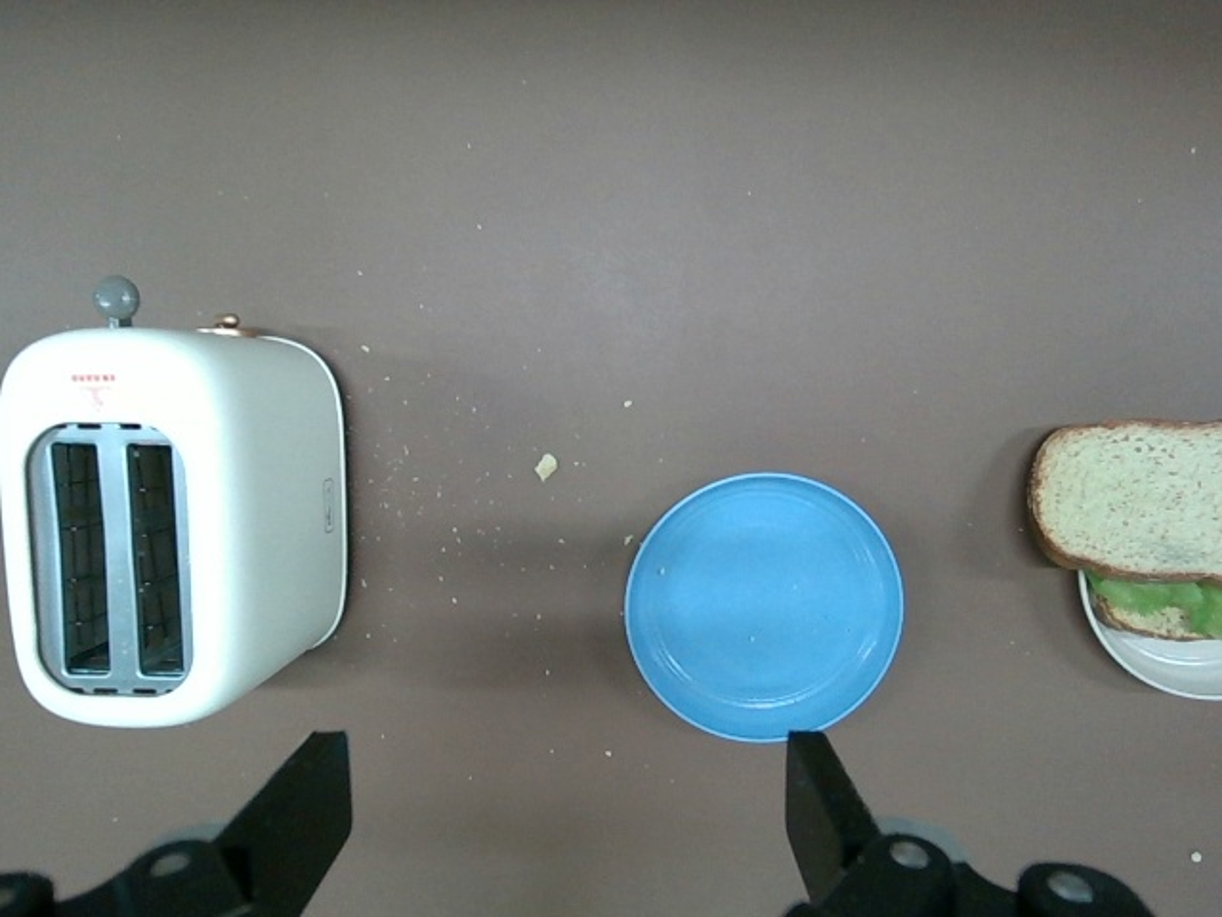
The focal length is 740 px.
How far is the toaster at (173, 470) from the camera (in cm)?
40.4
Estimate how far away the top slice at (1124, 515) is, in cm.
51.4
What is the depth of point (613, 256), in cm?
52.8
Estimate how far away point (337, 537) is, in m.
0.526
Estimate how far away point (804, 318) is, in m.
0.529
